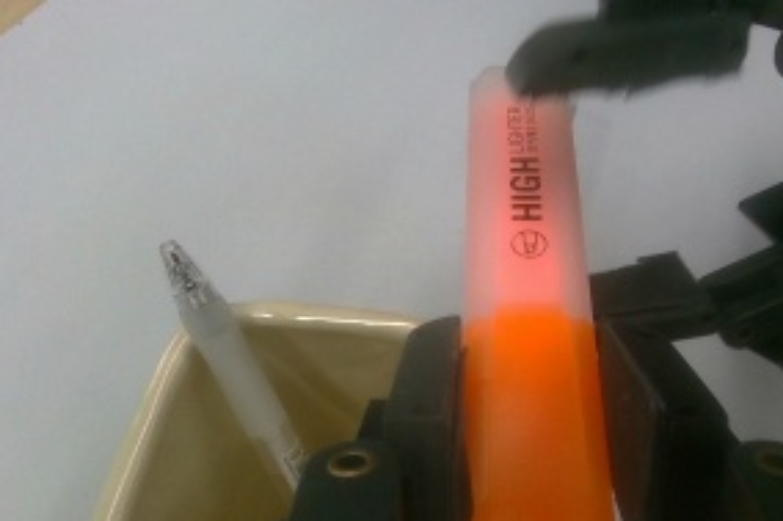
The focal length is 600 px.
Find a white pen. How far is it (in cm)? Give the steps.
Position in the image: (235, 365)
Edge pixels: (214, 374), (253, 353)
Size in the image = √((253 - 214)² + (374 - 353)²) = 44 px
Actual size ≈ 1.0 cm
Depth = focal length × actual size / size in the image = 600 × 1.0 / 44 = 13.6 cm
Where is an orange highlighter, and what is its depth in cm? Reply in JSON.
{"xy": [533, 373], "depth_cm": 8.8}
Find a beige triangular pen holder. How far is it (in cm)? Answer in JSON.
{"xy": [186, 456], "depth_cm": 15.0}
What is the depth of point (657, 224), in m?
0.320
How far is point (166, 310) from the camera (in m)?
0.277
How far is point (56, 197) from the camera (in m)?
0.304
